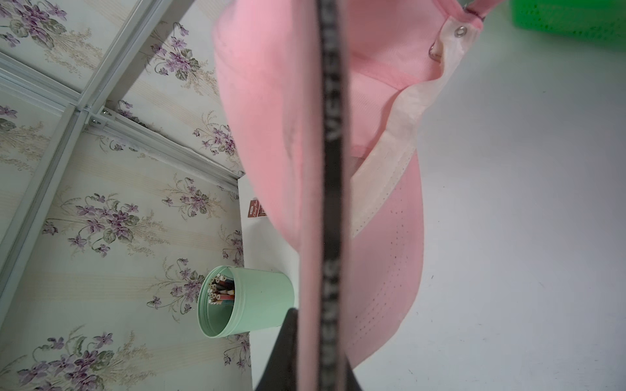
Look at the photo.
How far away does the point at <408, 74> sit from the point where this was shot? Around 168 millimeters.
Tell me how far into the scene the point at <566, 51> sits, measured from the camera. Around 337 millimeters.
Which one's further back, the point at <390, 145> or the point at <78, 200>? The point at <78, 200>.
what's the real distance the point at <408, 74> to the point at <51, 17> Around 562 millimeters.
